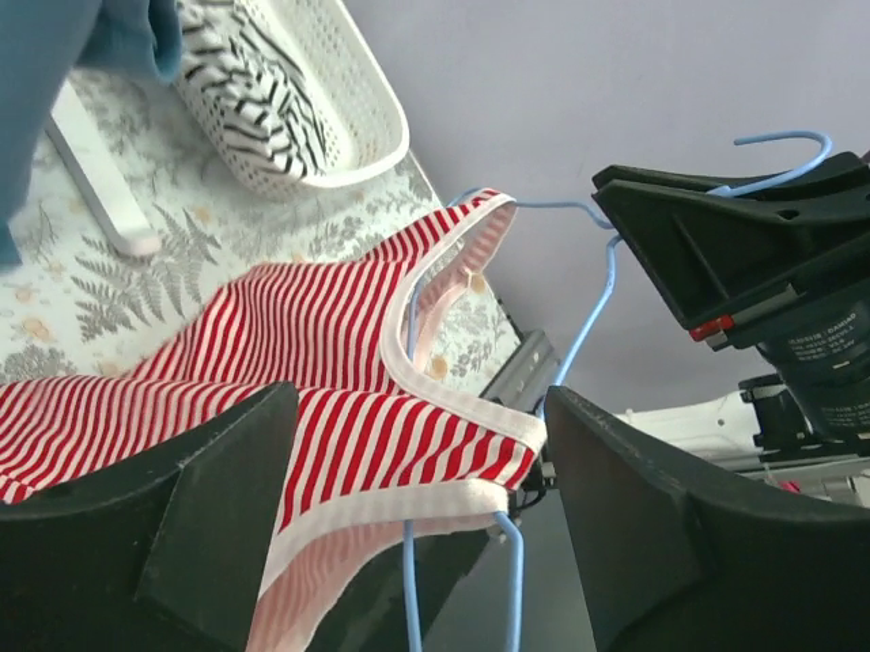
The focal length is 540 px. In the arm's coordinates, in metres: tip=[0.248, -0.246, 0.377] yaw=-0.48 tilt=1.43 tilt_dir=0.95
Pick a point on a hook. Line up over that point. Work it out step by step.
Hook: pixel (723, 190)
Spot straight below the gripper: (77, 526)
Error right in the picture ≈ 0.130 m
Error up in the picture ≈ 0.118 m
Picture right, in the arm's axes = (cos(yaw), sin(yaw)) = (cos(-0.48), sin(-0.48)) = (0.887, -0.462)
Picture up, in the arm's axes = (-sin(yaw), cos(yaw)) = (0.462, 0.887)
Move = error right · picture right + error up · picture up = 0.130 · (0.887, -0.462) + 0.118 · (0.462, 0.887) = (0.170, 0.045) m
Goal = tip + move = (0.248, -0.246) + (0.170, 0.045) = (0.418, -0.201) m
Length of the move = √(0.170² + 0.045²) = 0.176 m
Lined up before moving (within 0.02 m)? 0.176 ≥ 0.02, so no
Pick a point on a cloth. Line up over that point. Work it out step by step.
Cloth: pixel (131, 37)
Spot straight below the gripper: (77, 526)
Error right in the picture ≈ -0.090 m (measured in the arm's xy plane; from this camera angle, the point appears right of the landing spot)
Error up in the picture ≈ 0.208 m
Picture right, in the arm's axes = (cos(yaw), sin(yaw)) = (cos(-0.48), sin(-0.48)) = (0.887, -0.462)
Picture up, in the arm's axes = (-sin(yaw), cos(yaw)) = (0.462, 0.887)
Move = error right · picture right + error up · picture up = -0.090 · (0.887, -0.462) + 0.208 · (0.462, 0.887) = (0.016, 0.226) m
Goal = tip + move = (0.248, -0.246) + (0.016, 0.226) = (0.264, -0.020) m
Length of the move = √(0.016² + 0.226²) = 0.227 m
Lined up before moving (within 0.02 m)? 0.227 ≥ 0.02, so no
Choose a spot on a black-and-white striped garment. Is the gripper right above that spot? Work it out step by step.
Black-and-white striped garment: pixel (234, 64)
Spot straight below the gripper: (77, 526)
Error right in the picture ≈ -0.016 m (measured in the arm's xy plane; from this camera angle, the point appears right of the landing spot)
Error up in the picture ≈ 0.351 m
Picture right, in the arm's axes = (cos(yaw), sin(yaw)) = (cos(-0.48), sin(-0.48)) = (0.887, -0.462)
Picture up, in the arm's axes = (-sin(yaw), cos(yaw)) = (0.462, 0.887)
Move = error right · picture right + error up · picture up = -0.016 · (0.887, -0.462) + 0.351 · (0.462, 0.887) = (0.148, 0.319) m
Goal = tip + move = (0.248, -0.246) + (0.148, 0.319) = (0.396, 0.073) m
Length of the move = √(0.148² + 0.319²) = 0.352 m
Lined up (within 0.02 m)? 0.352 ≥ 0.02, so no
